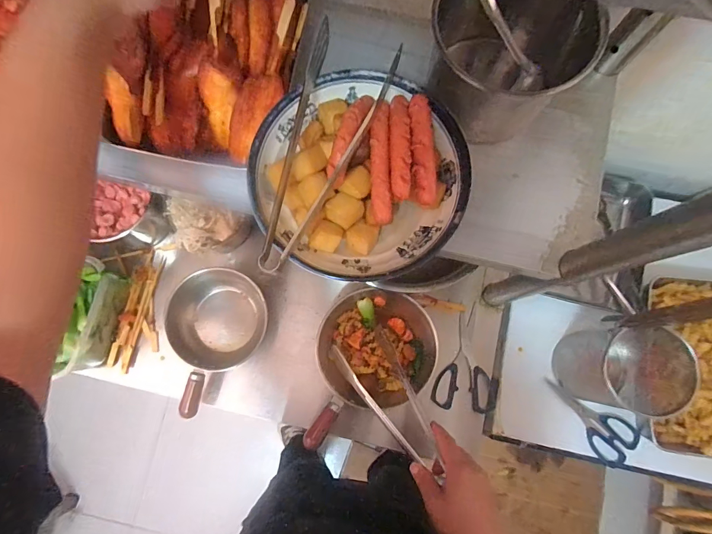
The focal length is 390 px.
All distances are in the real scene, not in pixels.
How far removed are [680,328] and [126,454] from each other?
5.206 feet

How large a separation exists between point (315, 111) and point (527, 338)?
573mm

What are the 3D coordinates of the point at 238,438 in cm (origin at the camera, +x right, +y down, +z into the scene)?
(-42.5, 61.8, 134.7)

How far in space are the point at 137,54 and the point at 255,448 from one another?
128.8 centimetres

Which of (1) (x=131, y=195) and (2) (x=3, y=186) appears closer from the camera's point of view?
(2) (x=3, y=186)

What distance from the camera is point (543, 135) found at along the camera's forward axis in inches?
19.69

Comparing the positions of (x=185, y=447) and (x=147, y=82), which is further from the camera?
(x=185, y=447)

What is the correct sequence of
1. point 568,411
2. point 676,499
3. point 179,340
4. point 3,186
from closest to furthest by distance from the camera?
point 3,186 < point 179,340 < point 568,411 < point 676,499

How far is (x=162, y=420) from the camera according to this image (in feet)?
4.384

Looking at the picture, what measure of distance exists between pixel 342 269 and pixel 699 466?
84.3 centimetres

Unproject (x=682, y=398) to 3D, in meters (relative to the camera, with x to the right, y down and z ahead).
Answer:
(0.512, 0.209, 0.622)

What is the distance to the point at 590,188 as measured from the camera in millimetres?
460

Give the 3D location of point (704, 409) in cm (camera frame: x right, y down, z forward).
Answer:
(59.7, 24.7, 68.1)

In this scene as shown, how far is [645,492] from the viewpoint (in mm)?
1269

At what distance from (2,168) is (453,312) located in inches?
23.74

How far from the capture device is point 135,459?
1.299 metres

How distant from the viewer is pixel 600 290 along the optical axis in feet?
2.672

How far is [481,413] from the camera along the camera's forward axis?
2.148 ft

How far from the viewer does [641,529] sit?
50.38 inches

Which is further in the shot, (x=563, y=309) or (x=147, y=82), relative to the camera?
(x=563, y=309)

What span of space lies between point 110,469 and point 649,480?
179.1 centimetres

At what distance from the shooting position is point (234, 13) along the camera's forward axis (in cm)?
41.1

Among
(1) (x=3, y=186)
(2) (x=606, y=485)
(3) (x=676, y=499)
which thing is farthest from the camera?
(2) (x=606, y=485)
